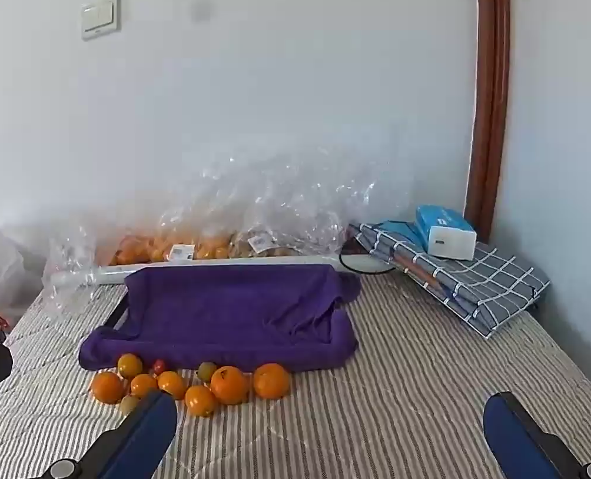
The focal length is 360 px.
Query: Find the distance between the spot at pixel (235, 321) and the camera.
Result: 50.7 centimetres
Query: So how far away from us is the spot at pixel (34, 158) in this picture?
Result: 67.0 centimetres
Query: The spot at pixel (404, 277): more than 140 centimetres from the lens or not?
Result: No
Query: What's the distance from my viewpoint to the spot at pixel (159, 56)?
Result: 62.4 centimetres
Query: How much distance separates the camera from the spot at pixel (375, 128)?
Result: 71.4 centimetres
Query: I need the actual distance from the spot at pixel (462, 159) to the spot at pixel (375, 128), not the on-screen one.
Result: 22.0 centimetres
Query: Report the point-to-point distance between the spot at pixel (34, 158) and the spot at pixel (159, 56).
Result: 37.1 centimetres
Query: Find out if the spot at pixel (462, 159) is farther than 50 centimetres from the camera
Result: Yes
